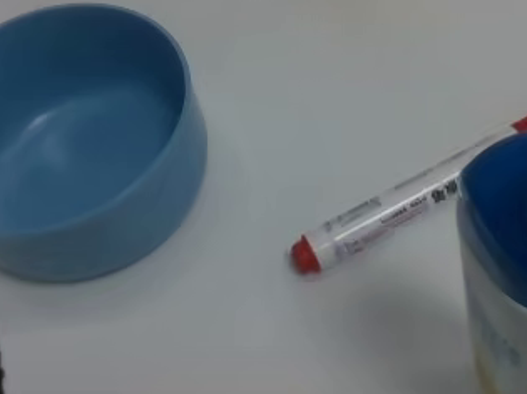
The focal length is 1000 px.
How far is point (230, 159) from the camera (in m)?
0.43
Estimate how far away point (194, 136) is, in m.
0.40
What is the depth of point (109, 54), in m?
0.44
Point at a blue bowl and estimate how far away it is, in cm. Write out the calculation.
Pixel: (57, 134)
Edge pixels: (14, 19), (99, 274)
Size in pixels = sqrt((99 - 14)**2 + (274 - 19)**2) = 269 px
True size ~ 11.5 cm
Distance = focal length * true size / size in pixels = 1000 * 11.5 / 269 = 42.8 cm
